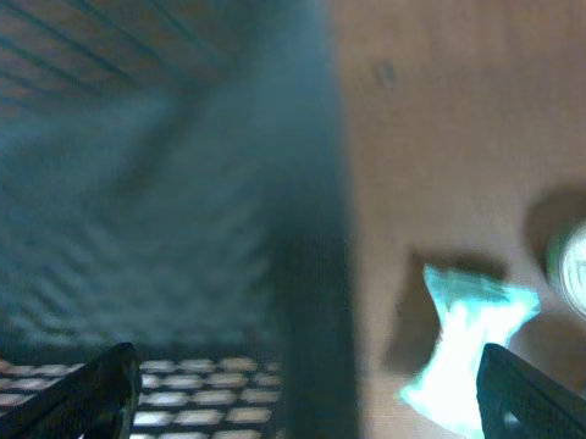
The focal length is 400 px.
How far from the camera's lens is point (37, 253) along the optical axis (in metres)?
0.40

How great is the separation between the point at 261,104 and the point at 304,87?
3.9 centimetres

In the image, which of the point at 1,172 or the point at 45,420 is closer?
the point at 45,420

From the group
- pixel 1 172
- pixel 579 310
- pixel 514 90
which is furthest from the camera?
pixel 1 172

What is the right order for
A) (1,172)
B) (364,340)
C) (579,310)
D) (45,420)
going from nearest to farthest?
(45,420)
(579,310)
(364,340)
(1,172)

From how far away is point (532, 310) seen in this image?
0.922ft

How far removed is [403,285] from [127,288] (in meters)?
0.25

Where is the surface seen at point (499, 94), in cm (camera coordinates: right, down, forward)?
(16.4, -9.9, 30.5)

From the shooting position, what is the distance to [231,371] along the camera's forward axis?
1.114 ft

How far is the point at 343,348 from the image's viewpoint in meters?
0.35

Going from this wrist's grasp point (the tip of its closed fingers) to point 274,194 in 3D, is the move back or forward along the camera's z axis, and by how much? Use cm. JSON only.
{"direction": "forward", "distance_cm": 23.8}

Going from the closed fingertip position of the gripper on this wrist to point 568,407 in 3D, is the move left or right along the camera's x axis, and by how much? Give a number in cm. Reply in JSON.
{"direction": "right", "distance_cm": 4.1}

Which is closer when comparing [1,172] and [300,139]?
[300,139]

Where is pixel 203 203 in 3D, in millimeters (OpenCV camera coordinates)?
(-78, -14, 349)

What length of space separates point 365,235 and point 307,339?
0.10 m

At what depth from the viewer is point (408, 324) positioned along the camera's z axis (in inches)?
13.08

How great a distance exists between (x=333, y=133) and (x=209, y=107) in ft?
0.36

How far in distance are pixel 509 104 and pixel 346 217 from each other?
15.8 centimetres

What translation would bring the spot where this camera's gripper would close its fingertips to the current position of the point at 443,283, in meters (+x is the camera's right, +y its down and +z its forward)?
(0.110, 0.014, 0.199)

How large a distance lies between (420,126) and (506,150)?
0.07m

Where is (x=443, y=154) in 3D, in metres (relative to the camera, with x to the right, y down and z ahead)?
(0.123, -0.053, 0.318)

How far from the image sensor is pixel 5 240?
1.322 ft

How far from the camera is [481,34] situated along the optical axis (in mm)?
306

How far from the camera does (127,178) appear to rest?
369 mm

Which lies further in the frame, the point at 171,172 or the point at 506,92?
the point at 171,172

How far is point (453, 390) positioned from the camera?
0.938 feet

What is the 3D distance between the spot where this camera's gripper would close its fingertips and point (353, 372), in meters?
0.28
